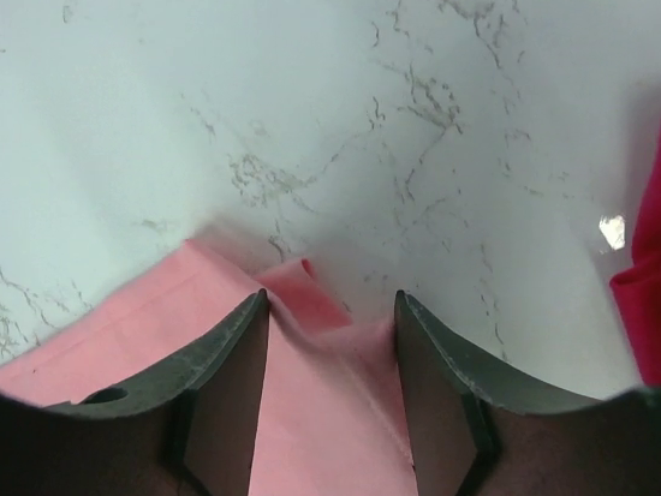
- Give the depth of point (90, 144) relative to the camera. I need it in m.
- 0.196 m
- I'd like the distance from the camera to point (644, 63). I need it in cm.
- 11.4 cm
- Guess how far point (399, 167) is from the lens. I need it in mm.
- 145 mm
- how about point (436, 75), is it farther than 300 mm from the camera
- no
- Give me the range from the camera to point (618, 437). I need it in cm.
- 3.8 cm
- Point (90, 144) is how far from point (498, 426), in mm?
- 196 mm
